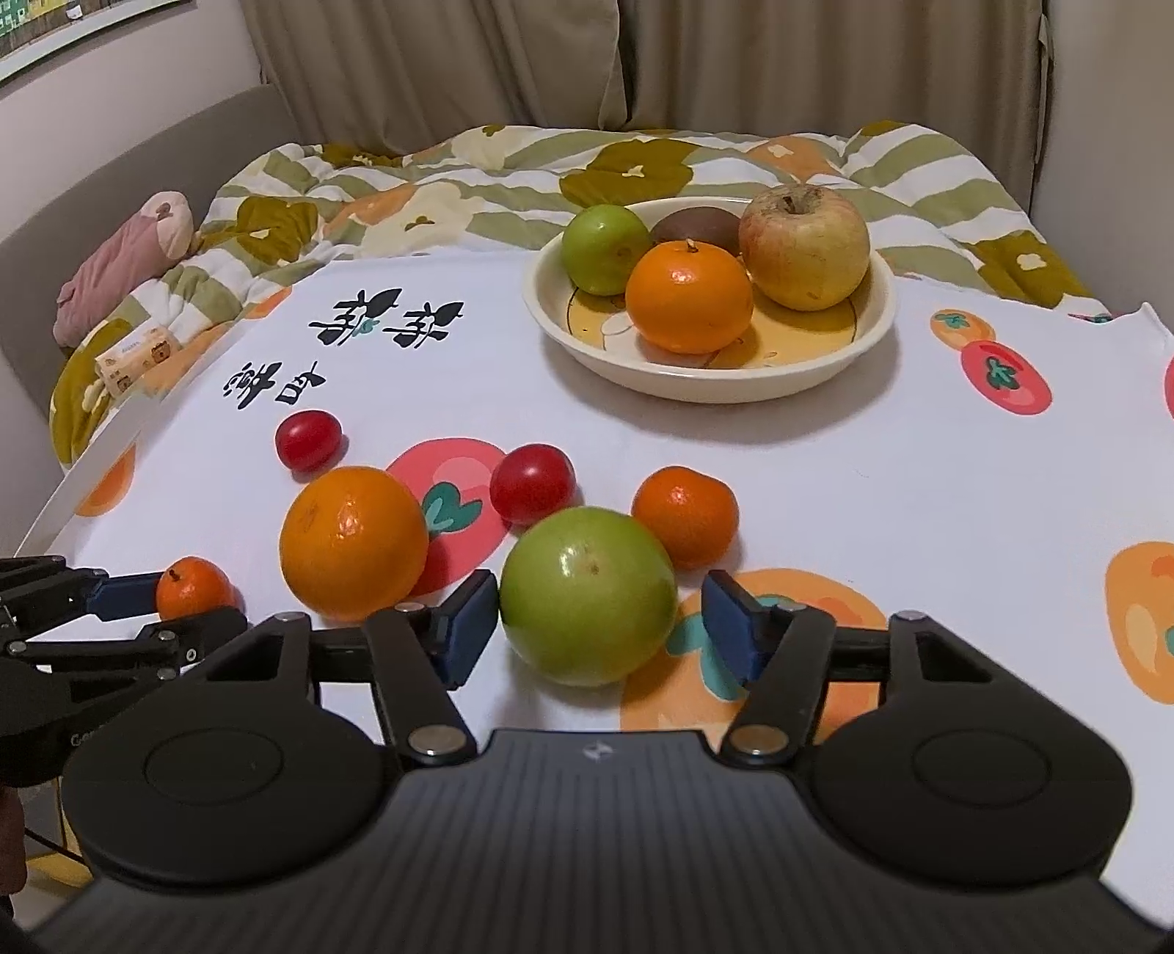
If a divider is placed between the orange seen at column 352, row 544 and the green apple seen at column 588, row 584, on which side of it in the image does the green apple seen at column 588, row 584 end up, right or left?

right

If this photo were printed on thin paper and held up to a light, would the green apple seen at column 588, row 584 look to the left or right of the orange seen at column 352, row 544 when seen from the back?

left

